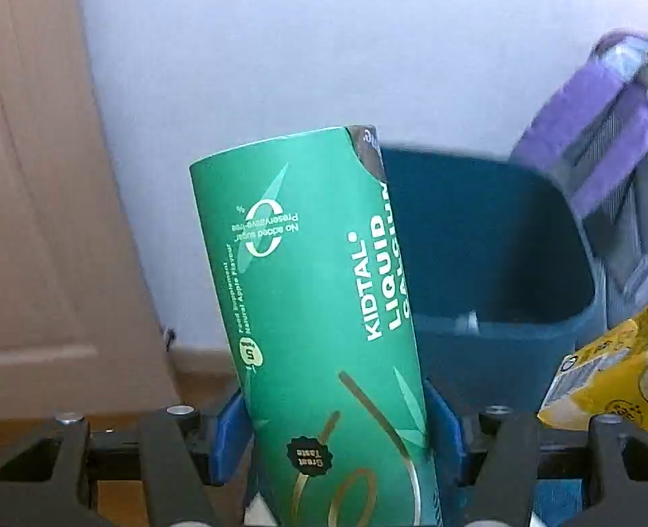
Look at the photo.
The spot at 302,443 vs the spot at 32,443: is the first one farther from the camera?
Yes.
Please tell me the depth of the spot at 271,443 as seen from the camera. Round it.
Depth: 4 in.
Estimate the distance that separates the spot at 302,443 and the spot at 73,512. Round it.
Best guess: 2 in.
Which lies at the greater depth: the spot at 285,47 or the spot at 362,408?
The spot at 285,47, it's more distant.
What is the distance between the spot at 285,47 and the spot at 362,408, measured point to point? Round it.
About 24 in, straight-line.
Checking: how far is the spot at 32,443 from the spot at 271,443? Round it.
It's about 2 in.
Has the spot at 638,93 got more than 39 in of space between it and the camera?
No.
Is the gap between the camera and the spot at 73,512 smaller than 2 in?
No.
